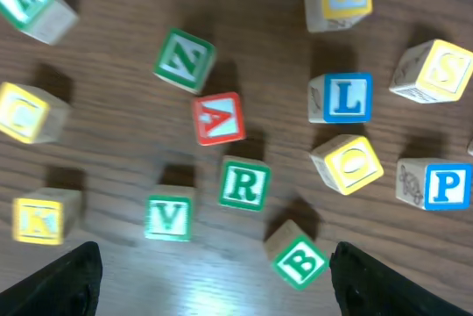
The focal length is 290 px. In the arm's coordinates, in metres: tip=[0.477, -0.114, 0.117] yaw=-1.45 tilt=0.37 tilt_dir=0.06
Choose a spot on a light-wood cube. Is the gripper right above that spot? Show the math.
Light-wood cube: pixel (47, 209)
Where the gripper would land: (208, 189)
Offset right in the picture ≈ -0.106 m
Offset up in the picture ≈ -0.008 m
Picture right, in the arm's axes = (cos(yaw), sin(yaw)) = (cos(-1.45), sin(-1.45)) = (0.121, -0.993)
Picture up, in the arm's axes = (-sin(yaw), cos(yaw)) = (0.993, 0.121)
Move = offset right * picture right + offset up * picture up = -0.106 * (0.121, -0.993) + (-0.008) * (0.993, 0.121) = (-0.021, 0.104) m
Goal = tip + move = (0.477, -0.114) + (-0.021, 0.104) = (0.456, -0.010) m
Distance to move = sqrt((-0.021)^2 + 0.104^2) = 0.106 m
Lined up (within 0.02 m)? 0.106 >= 0.02, so no
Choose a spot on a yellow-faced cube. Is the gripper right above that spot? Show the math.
Yellow-faced cube: pixel (345, 159)
Where the gripper would land: (208, 189)
Offset right in the picture ≈ 0.087 m
Offset up in the picture ≈ 0.026 m
Picture right, in the arm's axes = (cos(yaw), sin(yaw)) = (cos(-1.45), sin(-1.45)) = (0.121, -0.993)
Picture up, in the arm's axes = (-sin(yaw), cos(yaw)) = (0.993, 0.121)
Move = offset right * picture right + offset up * picture up = 0.087 * (0.121, -0.993) + 0.026 * (0.993, 0.121) = (0.036, -0.083) m
Goal = tip + move = (0.477, -0.114) + (0.036, -0.083) = (0.513, -0.197) m
Distance to move = sqrt(0.036^2 + (-0.083)^2) = 0.090 m
Lined up (within 0.02 m)? 0.090 >= 0.02, so no
